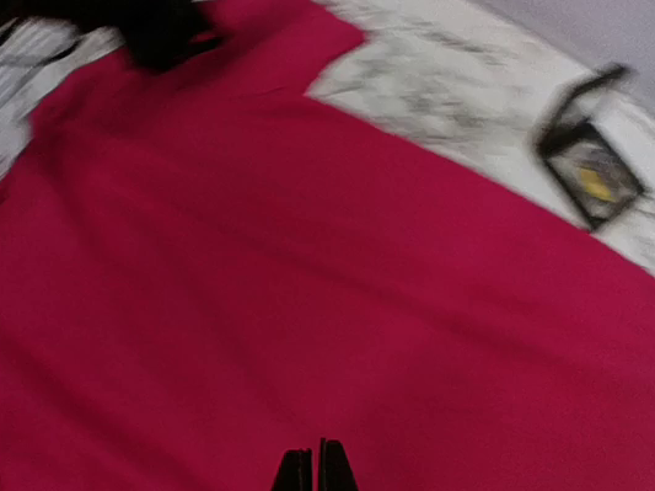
Query: Which side of the clothing seen at (216,275) do I nudge, right or left, so it ends up farther from the middle of the image?
Result: Right
Query: A graduated filter darkens the photo progressively toward its top edge. Which of the clothing seen at (216,275) or the sleeve seen at (285,37) gets darkened more?
Result: The sleeve
Query: Suppose another picture is butted against this photo's left edge. Is the clothing seen at (216,275) nearer that shared border than the opposite edge?
Result: Yes
